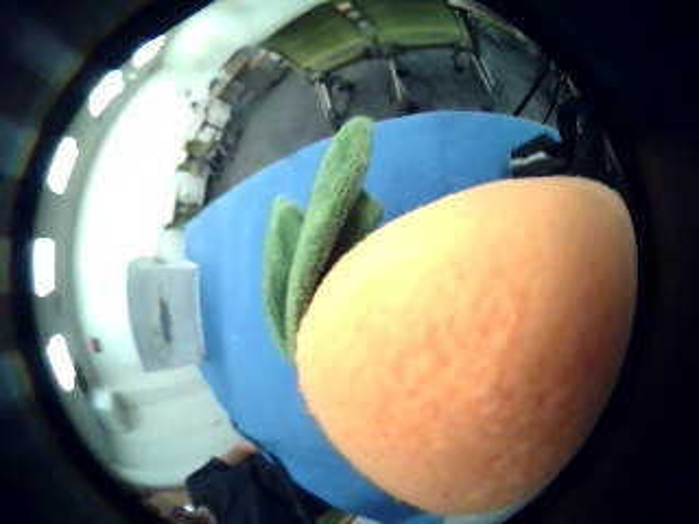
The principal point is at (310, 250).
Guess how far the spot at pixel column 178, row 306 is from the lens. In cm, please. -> about 27.8 centimetres
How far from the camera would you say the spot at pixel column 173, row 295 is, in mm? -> about 271 millimetres
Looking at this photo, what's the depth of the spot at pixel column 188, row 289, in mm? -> about 296 millimetres
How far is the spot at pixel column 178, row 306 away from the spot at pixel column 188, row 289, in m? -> about 0.044 metres
